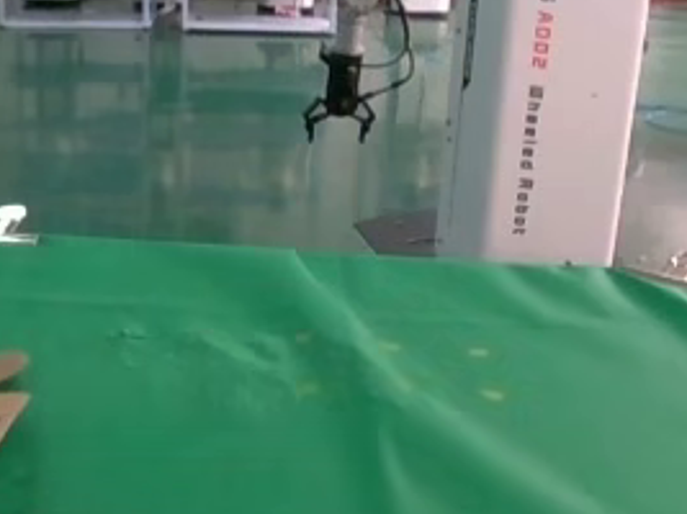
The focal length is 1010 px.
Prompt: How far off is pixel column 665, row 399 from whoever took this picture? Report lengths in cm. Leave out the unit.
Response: 65.8

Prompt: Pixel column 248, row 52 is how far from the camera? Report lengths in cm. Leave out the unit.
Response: 520.5

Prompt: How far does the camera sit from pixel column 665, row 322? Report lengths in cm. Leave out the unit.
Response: 76.7

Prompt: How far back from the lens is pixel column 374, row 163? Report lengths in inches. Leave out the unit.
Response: 141.4

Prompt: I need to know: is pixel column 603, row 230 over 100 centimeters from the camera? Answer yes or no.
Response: yes

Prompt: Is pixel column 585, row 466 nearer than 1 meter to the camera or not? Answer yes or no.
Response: yes

